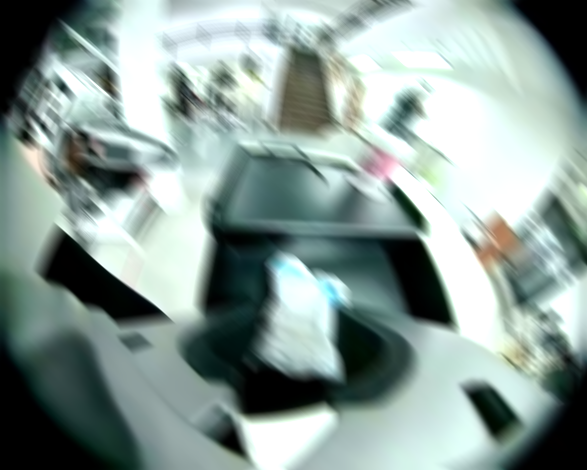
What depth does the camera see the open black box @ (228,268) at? 13.1cm
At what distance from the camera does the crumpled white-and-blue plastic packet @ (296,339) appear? 7.8cm
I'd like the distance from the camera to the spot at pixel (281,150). 35.4cm
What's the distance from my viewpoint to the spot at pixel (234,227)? 9.7cm
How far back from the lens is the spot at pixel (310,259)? 16.2cm
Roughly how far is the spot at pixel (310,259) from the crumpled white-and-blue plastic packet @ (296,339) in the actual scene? 9.4cm
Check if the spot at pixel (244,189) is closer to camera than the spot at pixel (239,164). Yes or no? yes
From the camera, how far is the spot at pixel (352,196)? 15.3cm
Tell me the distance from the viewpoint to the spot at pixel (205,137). 192.5cm
